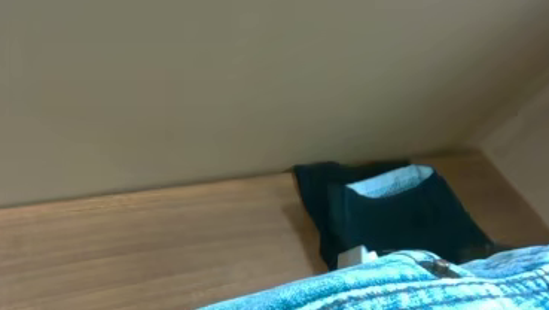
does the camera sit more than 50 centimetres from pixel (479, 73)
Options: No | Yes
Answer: Yes
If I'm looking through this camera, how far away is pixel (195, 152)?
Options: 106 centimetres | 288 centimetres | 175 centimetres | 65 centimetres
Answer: 65 centimetres
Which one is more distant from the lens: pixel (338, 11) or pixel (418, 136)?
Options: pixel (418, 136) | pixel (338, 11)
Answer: pixel (418, 136)
